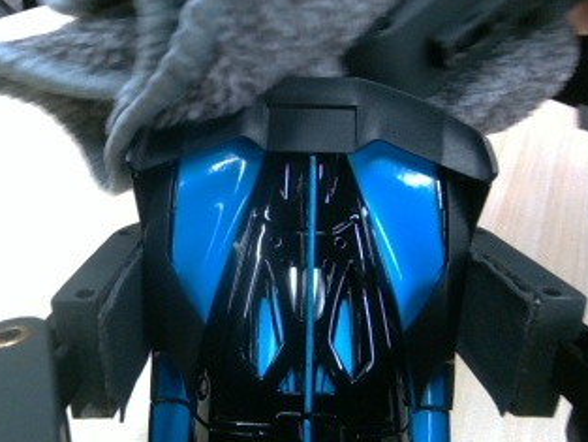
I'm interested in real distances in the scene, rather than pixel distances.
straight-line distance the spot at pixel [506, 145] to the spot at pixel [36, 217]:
35.5 cm.
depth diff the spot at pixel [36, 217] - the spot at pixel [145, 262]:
14.5 cm.
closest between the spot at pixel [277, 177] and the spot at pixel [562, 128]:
The spot at pixel [277, 177].
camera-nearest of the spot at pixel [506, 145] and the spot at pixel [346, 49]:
The spot at pixel [346, 49].
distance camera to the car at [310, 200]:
7.9 cm.
